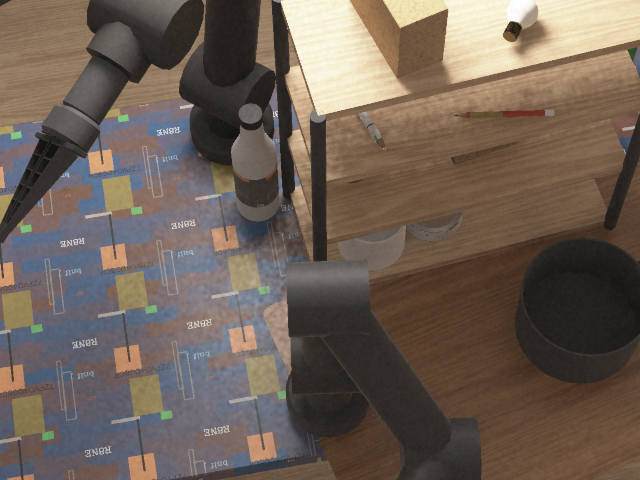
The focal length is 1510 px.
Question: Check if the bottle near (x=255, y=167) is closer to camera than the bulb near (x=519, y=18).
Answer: No

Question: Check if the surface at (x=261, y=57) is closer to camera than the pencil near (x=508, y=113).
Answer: No

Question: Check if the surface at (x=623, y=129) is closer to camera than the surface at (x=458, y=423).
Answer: No

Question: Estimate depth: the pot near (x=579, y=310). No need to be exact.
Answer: 2.0 meters

